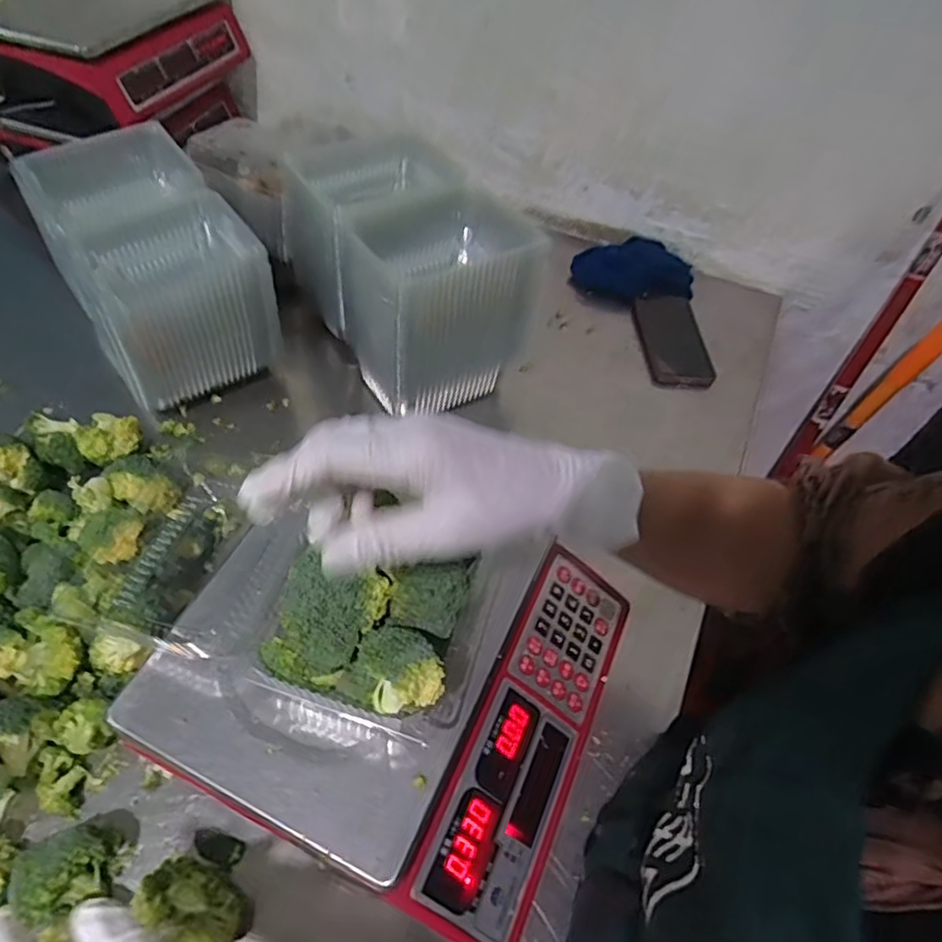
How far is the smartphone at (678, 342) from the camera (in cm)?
81.0
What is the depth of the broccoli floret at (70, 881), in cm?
44.2
